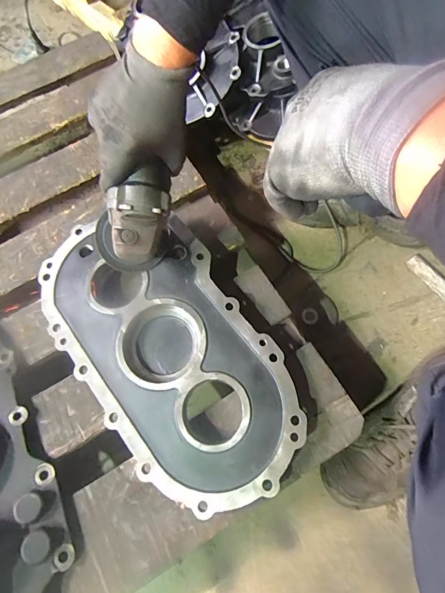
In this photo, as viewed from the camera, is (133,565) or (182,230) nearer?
(133,565)

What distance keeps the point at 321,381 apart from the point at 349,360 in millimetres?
176

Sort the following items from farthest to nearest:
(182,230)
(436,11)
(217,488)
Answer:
(182,230), (217,488), (436,11)

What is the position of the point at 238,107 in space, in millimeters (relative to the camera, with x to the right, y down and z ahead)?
(28, -348, 638)

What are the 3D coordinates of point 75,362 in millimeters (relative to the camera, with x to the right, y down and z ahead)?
(-187, 81, 473)

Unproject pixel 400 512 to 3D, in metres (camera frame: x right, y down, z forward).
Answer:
(0.256, 0.307, 0.560)

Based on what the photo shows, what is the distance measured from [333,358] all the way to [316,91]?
0.506 metres

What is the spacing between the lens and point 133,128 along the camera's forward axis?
0.342 m

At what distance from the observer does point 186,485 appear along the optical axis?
432 mm

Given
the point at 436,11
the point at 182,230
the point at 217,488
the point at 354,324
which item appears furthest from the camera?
the point at 354,324

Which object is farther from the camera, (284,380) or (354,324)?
(354,324)

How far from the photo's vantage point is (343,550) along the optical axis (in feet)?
1.804

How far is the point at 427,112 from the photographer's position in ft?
0.488

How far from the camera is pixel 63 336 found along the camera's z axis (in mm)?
482

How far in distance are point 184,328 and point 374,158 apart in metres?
0.374

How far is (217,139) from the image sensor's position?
78.5 centimetres

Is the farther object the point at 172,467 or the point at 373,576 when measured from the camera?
the point at 373,576

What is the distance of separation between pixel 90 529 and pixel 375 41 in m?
0.608

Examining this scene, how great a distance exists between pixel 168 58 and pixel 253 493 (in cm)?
45.5

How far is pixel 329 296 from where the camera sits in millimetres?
656

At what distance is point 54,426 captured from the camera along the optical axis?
19.27 inches

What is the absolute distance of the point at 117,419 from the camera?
1.478 feet

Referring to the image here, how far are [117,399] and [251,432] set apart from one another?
16.6cm
